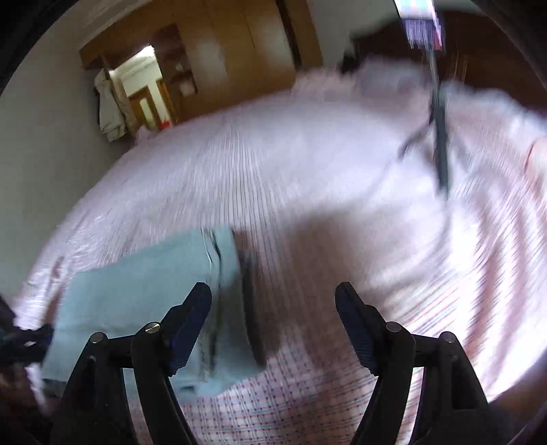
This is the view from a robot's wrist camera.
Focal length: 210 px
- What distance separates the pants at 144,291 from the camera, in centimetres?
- Depth: 23.0 cm.
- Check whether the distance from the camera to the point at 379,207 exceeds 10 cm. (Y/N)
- Y
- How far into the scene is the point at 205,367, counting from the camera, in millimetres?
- It's roughly 147 mm from the lens.
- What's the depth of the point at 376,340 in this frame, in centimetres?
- 6.3 cm.
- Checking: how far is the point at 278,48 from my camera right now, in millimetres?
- I'd estimate 1896 mm.
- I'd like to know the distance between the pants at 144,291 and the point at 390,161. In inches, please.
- The distance is about 17.0 in.
